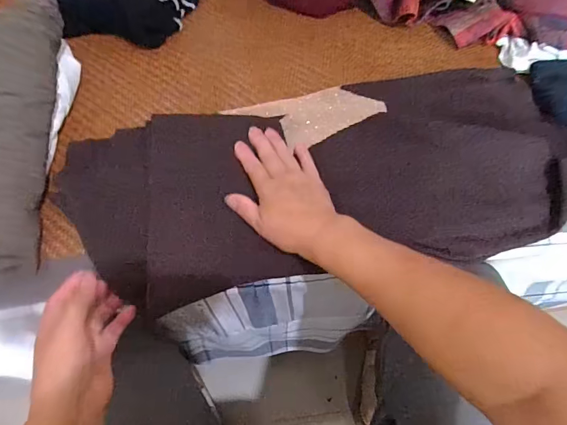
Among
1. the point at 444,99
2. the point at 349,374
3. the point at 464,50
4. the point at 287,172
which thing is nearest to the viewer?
the point at 287,172

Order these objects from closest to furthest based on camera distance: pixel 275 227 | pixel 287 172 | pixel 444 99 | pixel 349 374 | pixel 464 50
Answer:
1. pixel 275 227
2. pixel 287 172
3. pixel 444 99
4. pixel 464 50
5. pixel 349 374

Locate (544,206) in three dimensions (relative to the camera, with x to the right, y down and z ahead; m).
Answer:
(0.292, -0.006, 0.422)

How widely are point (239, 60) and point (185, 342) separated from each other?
42.3cm

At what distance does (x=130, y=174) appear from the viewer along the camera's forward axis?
447 mm

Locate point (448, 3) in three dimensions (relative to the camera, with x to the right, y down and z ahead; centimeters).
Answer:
(24.3, -30.7, 56.1)

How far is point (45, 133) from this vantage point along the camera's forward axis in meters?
0.446

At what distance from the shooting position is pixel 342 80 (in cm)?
53.3

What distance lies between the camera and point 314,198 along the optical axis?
0.396 metres

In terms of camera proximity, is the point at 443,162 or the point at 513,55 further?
the point at 513,55

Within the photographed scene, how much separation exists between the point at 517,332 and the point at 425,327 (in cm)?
6.4

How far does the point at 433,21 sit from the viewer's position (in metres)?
0.568

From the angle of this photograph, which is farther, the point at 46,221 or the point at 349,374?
the point at 349,374

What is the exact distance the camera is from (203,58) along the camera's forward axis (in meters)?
0.562

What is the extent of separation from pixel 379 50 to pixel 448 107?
5.94 inches

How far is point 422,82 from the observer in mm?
512

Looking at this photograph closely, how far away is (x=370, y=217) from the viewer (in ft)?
1.440

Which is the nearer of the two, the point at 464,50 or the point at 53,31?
the point at 53,31

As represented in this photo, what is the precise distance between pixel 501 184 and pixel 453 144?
7.0 centimetres

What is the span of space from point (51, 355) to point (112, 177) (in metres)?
0.200

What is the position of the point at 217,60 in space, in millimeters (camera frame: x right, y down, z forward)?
(-94, -218, 558)

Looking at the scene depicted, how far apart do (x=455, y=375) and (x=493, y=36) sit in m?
0.507

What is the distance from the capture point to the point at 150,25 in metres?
0.578
